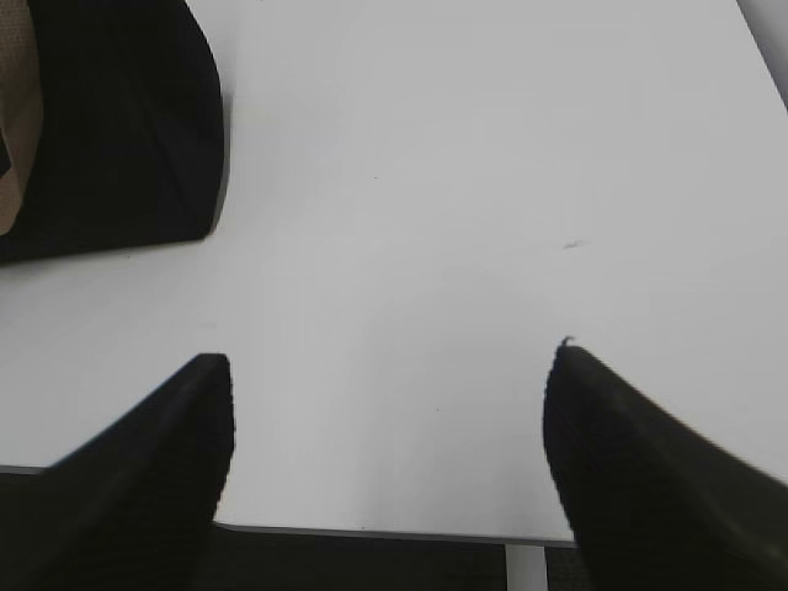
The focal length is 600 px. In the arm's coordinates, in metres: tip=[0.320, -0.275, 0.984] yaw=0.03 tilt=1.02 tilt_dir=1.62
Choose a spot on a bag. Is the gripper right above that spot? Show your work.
Bag: at (122, 122)
Where the gripper would land: (401, 561)
Offset right in the picture ~ -0.148 m
Offset up in the picture ~ 0.213 m
Picture right, in the arm's axes = (cos(yaw), sin(yaw)) = (cos(0.03), sin(0.03)) = (1.000, 0.030)
Picture up, in the arm's axes = (-sin(yaw), cos(yaw)) = (-0.030, 1.000)
Move = offset right * picture right + offset up * picture up = -0.148 * (1.000, 0.030) + 0.213 * (-0.030, 1.000) = (-0.154, 0.209) m
Goal = tip + move = (0.320, -0.275) + (-0.154, 0.209) = (0.166, -0.066) m
Distance to move = sqrt((-0.154)**2 + 0.209**2) = 0.260 m
Lined up (within 0.02 m)? 0.260 >= 0.02, so no
